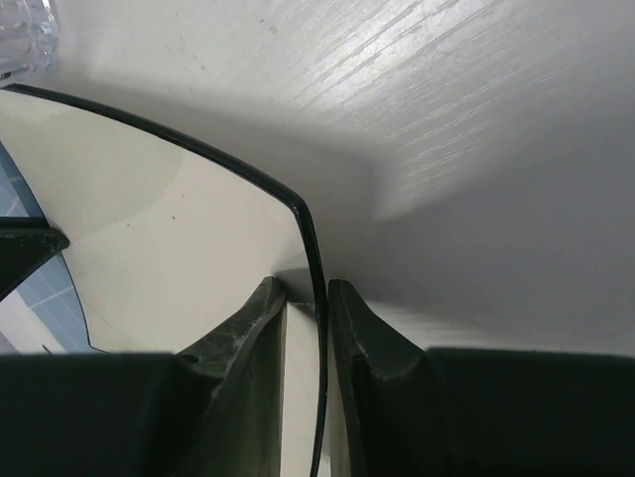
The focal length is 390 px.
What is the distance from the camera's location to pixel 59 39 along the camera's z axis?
16.7 centimetres

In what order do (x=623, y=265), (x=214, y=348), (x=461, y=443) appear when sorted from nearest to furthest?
(x=461, y=443) → (x=214, y=348) → (x=623, y=265)

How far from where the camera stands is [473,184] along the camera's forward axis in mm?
103

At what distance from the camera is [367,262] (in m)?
0.138

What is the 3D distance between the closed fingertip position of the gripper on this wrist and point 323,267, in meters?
0.009

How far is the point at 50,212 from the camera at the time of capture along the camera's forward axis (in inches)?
10.44

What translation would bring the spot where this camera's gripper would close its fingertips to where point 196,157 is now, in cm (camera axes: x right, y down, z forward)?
(-4.4, -4.9, 0.4)

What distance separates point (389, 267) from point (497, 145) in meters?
0.054

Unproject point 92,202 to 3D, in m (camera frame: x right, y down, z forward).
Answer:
(-0.127, -0.019, 0.222)

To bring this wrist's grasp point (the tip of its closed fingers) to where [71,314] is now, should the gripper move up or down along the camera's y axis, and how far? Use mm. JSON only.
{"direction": "down", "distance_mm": 55}

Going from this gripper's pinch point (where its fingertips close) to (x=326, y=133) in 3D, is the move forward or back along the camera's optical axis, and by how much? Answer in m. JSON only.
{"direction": "back", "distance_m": 0.030}

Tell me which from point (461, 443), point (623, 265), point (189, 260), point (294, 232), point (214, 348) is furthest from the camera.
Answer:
point (189, 260)

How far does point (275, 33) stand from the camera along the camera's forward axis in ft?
0.364

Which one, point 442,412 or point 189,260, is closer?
point 442,412

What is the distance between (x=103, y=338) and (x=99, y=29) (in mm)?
281

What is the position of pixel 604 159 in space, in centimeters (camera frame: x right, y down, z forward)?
(6.4, -1.7, 8.5)

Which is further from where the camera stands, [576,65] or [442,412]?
[576,65]

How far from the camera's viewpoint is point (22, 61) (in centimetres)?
16.7

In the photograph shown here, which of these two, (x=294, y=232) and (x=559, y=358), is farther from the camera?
(x=294, y=232)

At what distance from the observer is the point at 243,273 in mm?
178

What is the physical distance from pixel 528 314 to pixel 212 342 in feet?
0.298

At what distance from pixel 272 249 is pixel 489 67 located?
3.91 inches

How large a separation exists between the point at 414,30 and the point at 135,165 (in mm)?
138

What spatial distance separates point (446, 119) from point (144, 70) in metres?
0.116

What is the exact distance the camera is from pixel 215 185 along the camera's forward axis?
0.507 feet

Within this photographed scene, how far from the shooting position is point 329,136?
119 mm

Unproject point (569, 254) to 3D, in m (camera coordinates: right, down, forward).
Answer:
(0.065, 0.005, 0.099)
